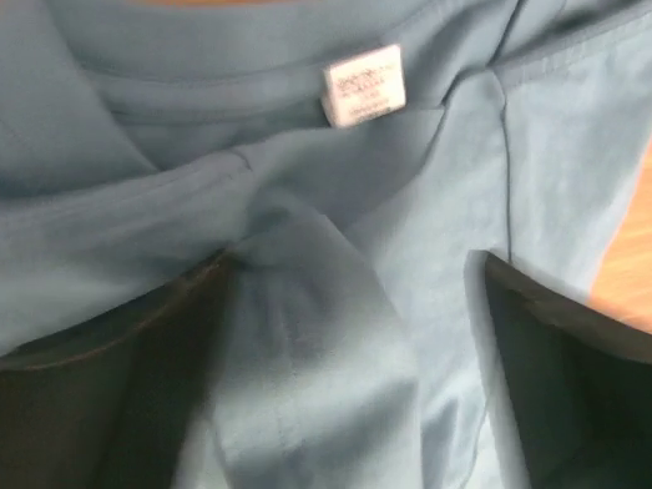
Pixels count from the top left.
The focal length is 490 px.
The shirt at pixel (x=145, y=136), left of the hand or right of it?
left
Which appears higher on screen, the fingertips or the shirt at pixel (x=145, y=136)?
the shirt at pixel (x=145, y=136)
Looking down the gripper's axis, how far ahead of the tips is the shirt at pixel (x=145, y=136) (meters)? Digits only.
0.012
